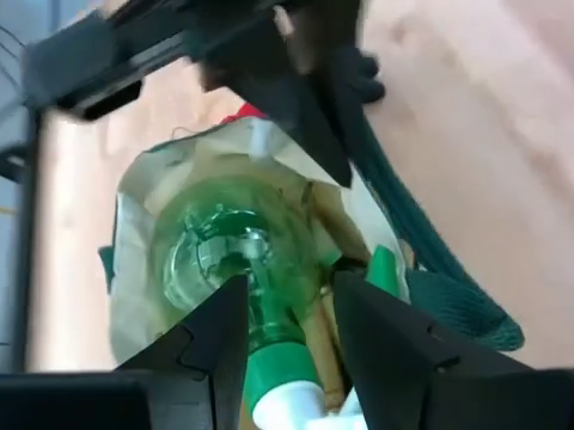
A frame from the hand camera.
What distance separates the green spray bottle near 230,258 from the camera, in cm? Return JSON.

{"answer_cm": 17.6}

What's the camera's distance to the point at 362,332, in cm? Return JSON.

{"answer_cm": 8.5}

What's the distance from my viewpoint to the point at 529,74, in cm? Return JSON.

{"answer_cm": 28.6}

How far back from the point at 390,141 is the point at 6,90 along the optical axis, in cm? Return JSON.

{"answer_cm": 238.1}

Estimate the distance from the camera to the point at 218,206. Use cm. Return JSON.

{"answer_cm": 18.6}

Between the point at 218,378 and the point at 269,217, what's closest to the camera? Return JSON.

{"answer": "point at 218,378"}

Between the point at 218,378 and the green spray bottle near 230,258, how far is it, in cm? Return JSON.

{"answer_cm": 11.5}

